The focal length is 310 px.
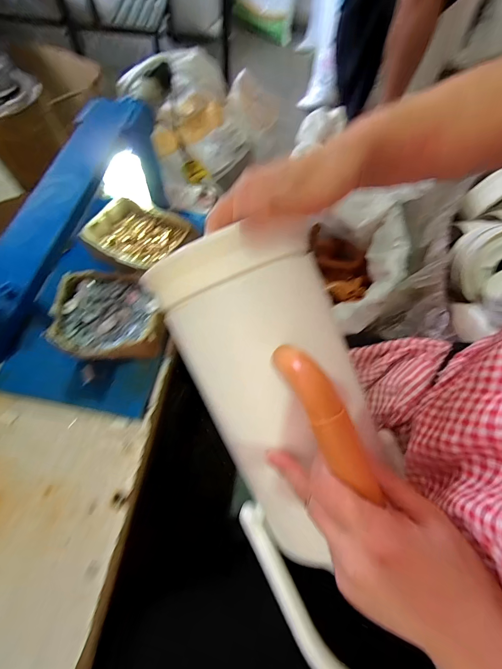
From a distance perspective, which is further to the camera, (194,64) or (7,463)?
(194,64)

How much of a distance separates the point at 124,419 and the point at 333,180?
1.147ft

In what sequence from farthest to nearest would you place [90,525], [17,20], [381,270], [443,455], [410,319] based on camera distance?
[17,20] > [381,270] > [410,319] > [90,525] > [443,455]

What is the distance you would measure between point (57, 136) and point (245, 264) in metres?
0.43

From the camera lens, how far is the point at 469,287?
2.187 ft

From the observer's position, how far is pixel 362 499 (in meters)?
0.20

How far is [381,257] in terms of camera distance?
0.77 meters

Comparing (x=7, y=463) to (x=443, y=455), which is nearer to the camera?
(x=443, y=455)

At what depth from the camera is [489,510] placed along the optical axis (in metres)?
0.18

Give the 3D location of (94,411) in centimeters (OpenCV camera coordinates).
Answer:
(-19.9, 9.8, 38.9)

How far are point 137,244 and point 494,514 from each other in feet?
1.58

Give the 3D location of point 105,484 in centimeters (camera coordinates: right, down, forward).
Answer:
(-16.9, 17.4, 35.4)

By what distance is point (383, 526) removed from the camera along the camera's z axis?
186mm

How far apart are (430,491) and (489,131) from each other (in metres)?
0.32

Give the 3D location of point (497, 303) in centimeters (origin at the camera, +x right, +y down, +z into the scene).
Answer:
(43.8, -5.4, 54.2)

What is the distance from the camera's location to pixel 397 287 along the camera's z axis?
69.1 centimetres

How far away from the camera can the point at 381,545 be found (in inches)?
7.11

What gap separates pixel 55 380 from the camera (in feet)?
1.29

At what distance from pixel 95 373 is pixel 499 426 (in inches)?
16.26

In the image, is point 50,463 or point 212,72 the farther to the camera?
point 212,72

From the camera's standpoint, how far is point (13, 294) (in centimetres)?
25.5

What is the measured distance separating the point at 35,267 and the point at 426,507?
0.36 meters

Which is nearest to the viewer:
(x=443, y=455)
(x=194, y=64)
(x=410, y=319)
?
(x=443, y=455)
